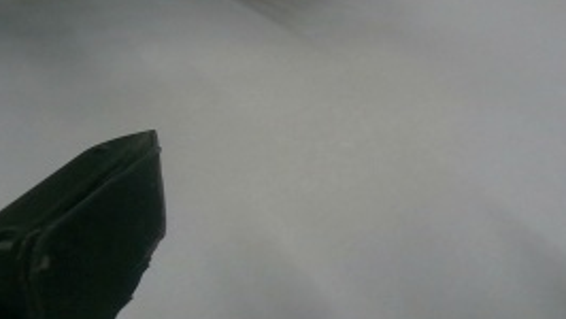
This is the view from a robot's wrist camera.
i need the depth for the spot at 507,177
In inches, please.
7.3

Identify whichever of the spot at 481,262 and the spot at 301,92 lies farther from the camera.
spot at 301,92

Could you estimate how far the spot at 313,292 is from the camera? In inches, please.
6.6

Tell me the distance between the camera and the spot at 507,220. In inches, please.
6.7

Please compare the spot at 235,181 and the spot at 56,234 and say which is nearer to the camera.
spot at 56,234

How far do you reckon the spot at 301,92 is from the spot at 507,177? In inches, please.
4.5

